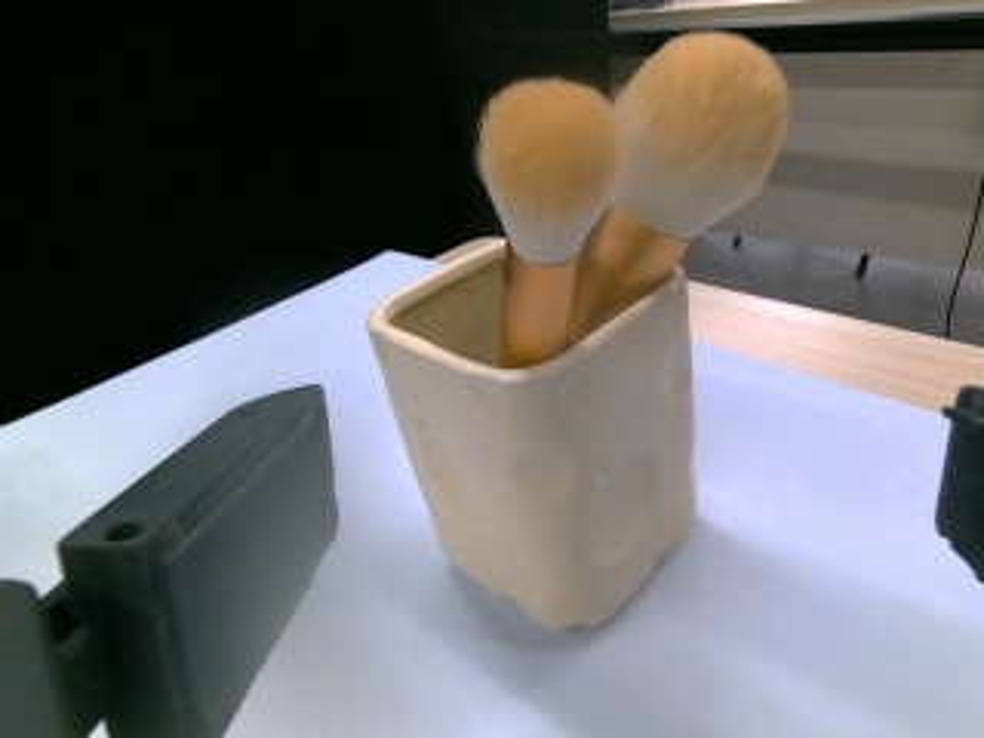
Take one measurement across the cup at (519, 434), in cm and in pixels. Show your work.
Physical size ≈ 9.5 cm
Edges: (405, 442), (693, 423)
Size in the image = √((693 − 405)² + (442 − 423)²) = 289 px
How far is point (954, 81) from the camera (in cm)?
113.7
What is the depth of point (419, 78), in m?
1.235
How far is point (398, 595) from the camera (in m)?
0.251
